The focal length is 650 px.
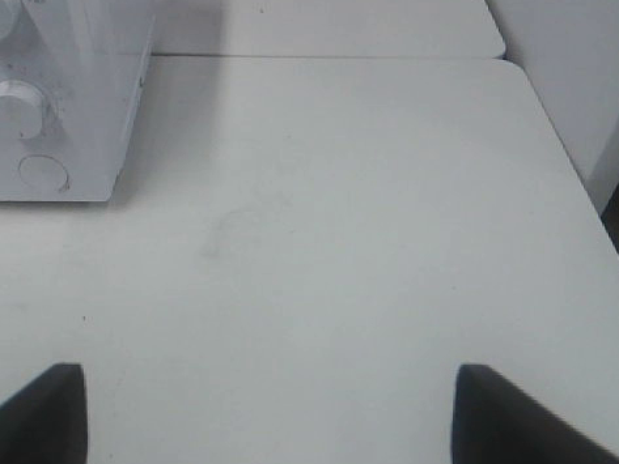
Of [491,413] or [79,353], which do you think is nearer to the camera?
[491,413]

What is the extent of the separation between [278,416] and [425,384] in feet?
0.323

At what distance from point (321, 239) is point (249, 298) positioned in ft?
0.269

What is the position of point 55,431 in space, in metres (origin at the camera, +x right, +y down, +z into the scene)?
(-0.039, 0.031, 0.098)

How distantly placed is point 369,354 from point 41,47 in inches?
11.52

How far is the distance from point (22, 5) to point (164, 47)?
1.035ft

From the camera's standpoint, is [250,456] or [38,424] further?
[250,456]

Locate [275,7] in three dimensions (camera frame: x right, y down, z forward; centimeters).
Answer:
(-4.0, -26.5, 77.4)

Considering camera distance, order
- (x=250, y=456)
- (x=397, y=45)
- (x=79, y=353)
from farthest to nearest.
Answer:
1. (x=397, y=45)
2. (x=79, y=353)
3. (x=250, y=456)

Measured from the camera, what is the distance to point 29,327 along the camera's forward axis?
17.31 inches

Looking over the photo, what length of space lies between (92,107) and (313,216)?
19.1 centimetres

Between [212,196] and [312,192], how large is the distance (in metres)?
0.084

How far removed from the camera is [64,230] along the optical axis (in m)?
0.506

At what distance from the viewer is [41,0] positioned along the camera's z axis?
39.1 centimetres

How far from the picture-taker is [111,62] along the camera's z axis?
49.9cm

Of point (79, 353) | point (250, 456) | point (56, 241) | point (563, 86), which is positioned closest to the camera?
point (250, 456)

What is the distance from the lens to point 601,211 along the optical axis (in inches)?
24.07

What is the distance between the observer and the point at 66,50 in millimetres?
415

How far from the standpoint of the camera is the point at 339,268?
1.621ft

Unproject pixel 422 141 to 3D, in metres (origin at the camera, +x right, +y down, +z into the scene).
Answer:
(0.104, -0.083, 0.612)

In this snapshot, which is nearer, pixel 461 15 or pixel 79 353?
pixel 79 353

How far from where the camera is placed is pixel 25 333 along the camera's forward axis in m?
0.435

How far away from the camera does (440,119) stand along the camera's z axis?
2.095 feet
